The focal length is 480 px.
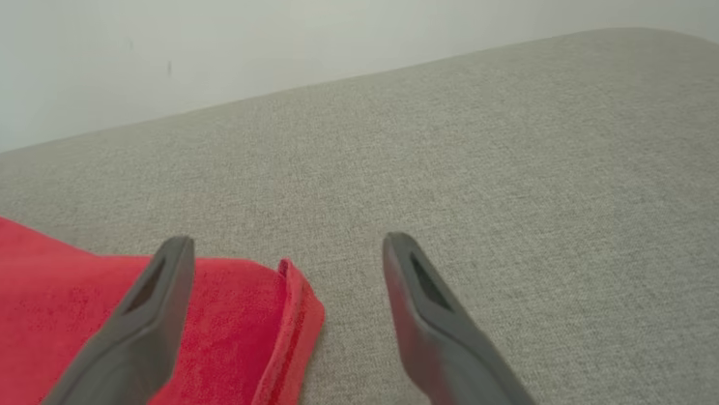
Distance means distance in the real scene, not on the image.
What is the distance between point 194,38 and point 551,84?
1.307 ft

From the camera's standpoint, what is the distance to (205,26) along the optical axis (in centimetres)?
54.5

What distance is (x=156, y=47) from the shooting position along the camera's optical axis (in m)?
0.55

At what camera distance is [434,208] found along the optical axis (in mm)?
241

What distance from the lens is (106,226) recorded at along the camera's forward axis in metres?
0.26

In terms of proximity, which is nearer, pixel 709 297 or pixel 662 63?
pixel 709 297

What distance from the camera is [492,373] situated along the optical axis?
79 mm

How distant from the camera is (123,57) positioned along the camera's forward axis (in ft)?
1.79

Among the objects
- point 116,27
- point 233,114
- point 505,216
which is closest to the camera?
point 505,216

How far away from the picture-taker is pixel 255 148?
317 millimetres

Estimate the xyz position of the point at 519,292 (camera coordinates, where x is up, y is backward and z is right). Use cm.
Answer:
(-3.6, -19.5, 6.4)

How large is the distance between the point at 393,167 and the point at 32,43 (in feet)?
1.64

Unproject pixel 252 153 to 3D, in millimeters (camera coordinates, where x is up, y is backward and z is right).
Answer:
(33, -312, -71)

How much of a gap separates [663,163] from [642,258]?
76mm

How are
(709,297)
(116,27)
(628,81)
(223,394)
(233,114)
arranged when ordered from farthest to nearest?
1. (116,27)
2. (233,114)
3. (628,81)
4. (709,297)
5. (223,394)

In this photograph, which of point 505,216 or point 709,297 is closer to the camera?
point 709,297

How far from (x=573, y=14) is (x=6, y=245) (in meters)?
0.62

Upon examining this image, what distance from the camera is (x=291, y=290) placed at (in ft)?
0.57

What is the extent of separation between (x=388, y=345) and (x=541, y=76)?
26.2cm

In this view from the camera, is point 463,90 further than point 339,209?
Yes

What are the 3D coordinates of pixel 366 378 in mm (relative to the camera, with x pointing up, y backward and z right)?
(-65, -170, 3)

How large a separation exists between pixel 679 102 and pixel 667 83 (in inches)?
1.27

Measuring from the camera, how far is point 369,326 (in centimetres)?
18.7
